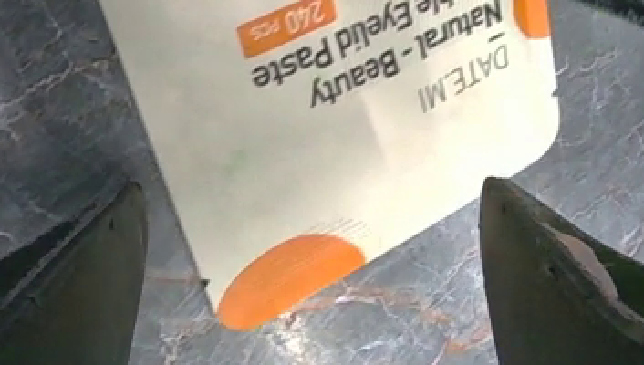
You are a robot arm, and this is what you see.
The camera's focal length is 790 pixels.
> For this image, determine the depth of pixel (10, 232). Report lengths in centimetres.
14.4 centimetres from the camera.
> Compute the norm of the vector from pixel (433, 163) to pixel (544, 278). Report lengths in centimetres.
About 8.3 centimetres, straight-line.
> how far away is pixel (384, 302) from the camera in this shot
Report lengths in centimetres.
Depth: 19.6 centimetres.
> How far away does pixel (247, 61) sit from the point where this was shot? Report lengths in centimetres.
15.5 centimetres.
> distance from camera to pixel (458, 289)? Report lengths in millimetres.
It's roughly 207 millimetres from the lens.
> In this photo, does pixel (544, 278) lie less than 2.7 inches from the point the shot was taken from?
No.
